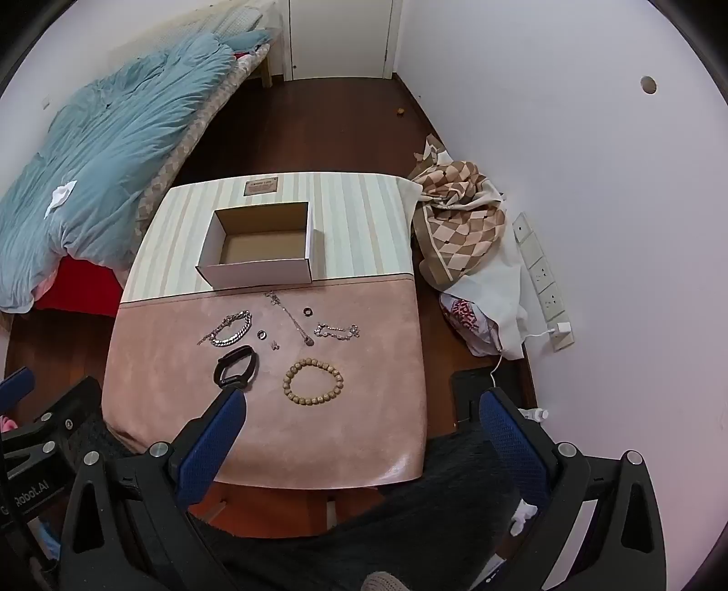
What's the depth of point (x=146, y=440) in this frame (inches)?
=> Looks like 12.5 in.
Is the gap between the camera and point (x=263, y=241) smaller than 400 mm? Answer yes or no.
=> no
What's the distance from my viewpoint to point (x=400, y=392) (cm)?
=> Depth: 39.2 cm.
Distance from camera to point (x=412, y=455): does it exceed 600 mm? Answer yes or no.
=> no
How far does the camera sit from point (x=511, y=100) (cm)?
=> Close to 65.0 cm.
